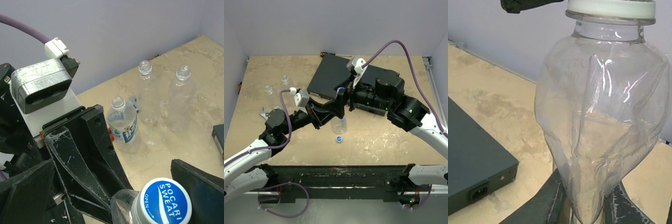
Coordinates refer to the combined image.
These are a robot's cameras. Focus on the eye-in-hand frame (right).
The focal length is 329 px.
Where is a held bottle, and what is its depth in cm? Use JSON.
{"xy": [606, 99], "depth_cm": 11.0}
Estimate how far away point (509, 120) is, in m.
0.657
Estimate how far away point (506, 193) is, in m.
0.512
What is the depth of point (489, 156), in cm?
50.0
